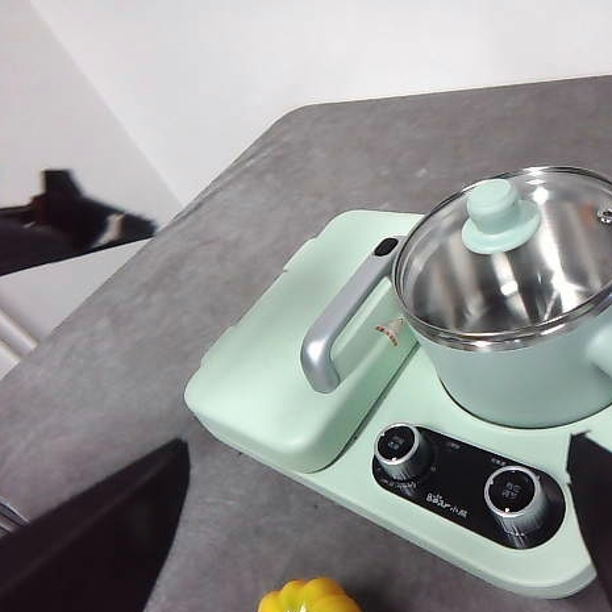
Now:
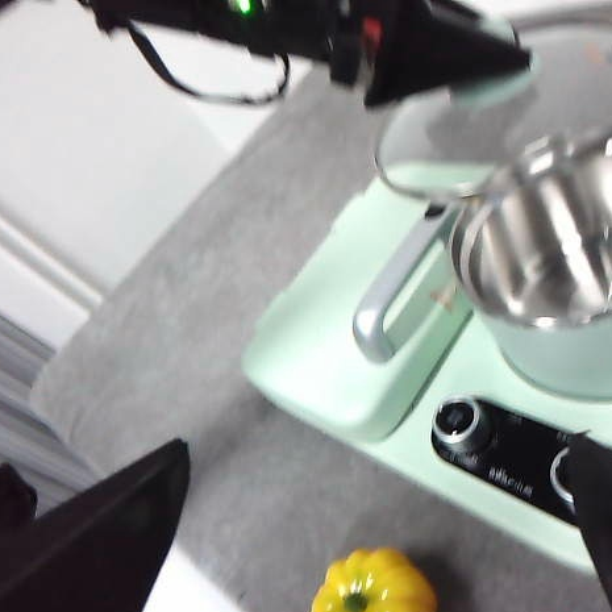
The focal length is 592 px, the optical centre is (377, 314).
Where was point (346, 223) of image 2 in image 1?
[297, 263]
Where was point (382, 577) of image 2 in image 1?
[316, 604]
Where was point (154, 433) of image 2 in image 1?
[85, 475]
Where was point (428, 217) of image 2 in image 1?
[377, 255]
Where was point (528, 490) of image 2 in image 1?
[463, 513]
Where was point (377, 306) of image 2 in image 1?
[325, 333]
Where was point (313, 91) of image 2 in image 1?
[272, 148]
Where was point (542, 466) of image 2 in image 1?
[479, 488]
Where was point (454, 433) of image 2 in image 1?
[394, 459]
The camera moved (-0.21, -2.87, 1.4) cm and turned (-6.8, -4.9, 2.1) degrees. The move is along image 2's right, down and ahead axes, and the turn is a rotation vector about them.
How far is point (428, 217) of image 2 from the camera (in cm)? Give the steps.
In image 1: (377, 255)
Lens distortion: small
Corrected for the turn = (377, 255) rotated by (6.8, 4.9, -2.1) degrees = (425, 182)
Shift in y = 182 − 217 = -35 px
Pixels from centre = 182 − 314 = -132 px
Depth = (focal length × move down − pixels from centre × move ahead) ÷ shift = (592 × (-2.87) − (-132) × 1.4) ÷ (-35) = (-1699.04 − (-184.8)) ÷ (-35) = -1514.24 ÷ (-35) = 43.3 cm
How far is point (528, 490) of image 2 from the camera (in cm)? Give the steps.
In image 1: (463, 513)
Lens distortion: small
Corrected for the turn = (463, 513) rotated by (6.8, 4.9, -2.1) degrees = (518, 436)
Shift in y = 436 − 490 = -54 px
Pixels from centre = 436 − 314 = 122 px
Depth = (focal length × move down − pixels from centre × move ahead) ÷ shift = (592 × (-2.87) − 122 × 1.4) ÷ (-54) = (-1699.04 − 170.8) ÷ (-54) = -1869.84 ÷ (-54) = 34.6 cm
